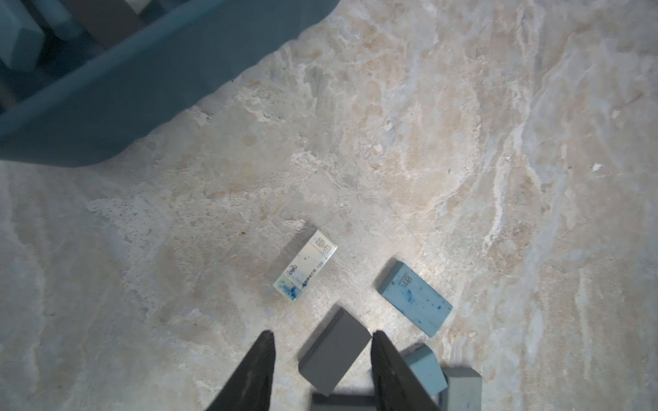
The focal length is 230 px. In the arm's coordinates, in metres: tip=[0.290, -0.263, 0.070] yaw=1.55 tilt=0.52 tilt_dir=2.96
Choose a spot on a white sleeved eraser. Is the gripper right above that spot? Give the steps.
White sleeved eraser: pixel (304, 265)
Going straight down, the gripper lands at: (317, 294)
Offset right in the image: about -0.007 m
Offset up in the image: about 0.020 m
Image right, in the arm's axes = (cos(yaw), sin(yaw)) = (cos(1.55), sin(1.55)) = (0.021, 1.000)
Image up, in the arm's axes = (-sin(yaw), cos(yaw)) = (-1.000, 0.021)
Move = offset right * image right + offset up * image up = -0.007 * (0.021, 1.000) + 0.020 * (-1.000, 0.021) = (-0.020, -0.007) m
New position = tip + move = (0.290, -0.263) + (-0.020, -0.007) = (0.270, -0.270) m
Length of the move = sqrt((-0.020)^2 + (-0.007)^2) = 0.021 m
Lined up (within 0.02 m)? 0.021 >= 0.02, so no
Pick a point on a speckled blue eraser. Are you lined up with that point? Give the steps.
Speckled blue eraser: pixel (415, 298)
Going straight down, the gripper lands at: (317, 294)
Offset right in the image: about 0.064 m
Offset up in the image: about -0.002 m
Image right, in the arm's axes = (cos(yaw), sin(yaw)) = (cos(1.55), sin(1.55)) = (0.021, 1.000)
Image up, in the arm's axes = (-sin(yaw), cos(yaw)) = (-1.000, 0.021)
Move = offset right * image right + offset up * image up = 0.064 * (0.021, 1.000) + (-0.002) * (-1.000, 0.021) = (0.003, 0.064) m
New position = tip + move = (0.290, -0.263) + (0.003, 0.064) = (0.293, -0.199) m
Length of the move = sqrt(0.003^2 + 0.064^2) = 0.064 m
Lined up (within 0.02 m)? 0.064 >= 0.02, so no
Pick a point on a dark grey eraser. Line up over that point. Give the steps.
Dark grey eraser: pixel (335, 351)
Going straight down, the gripper lands at: (317, 294)
Offset right in the image: about 0.011 m
Offset up in the image: about -0.031 m
Image right, in the arm's axes = (cos(yaw), sin(yaw)) = (cos(1.55), sin(1.55)) = (0.021, 1.000)
Image up, in the arm's axes = (-sin(yaw), cos(yaw)) = (-1.000, 0.021)
Move = offset right * image right + offset up * image up = 0.011 * (0.021, 1.000) + (-0.031) * (-1.000, 0.021) = (0.031, 0.010) m
New position = tip + move = (0.290, -0.263) + (0.031, 0.010) = (0.321, -0.253) m
Length of the move = sqrt(0.031^2 + 0.010^2) = 0.033 m
Already lined up (within 0.02 m)? 0.033 >= 0.02, so no
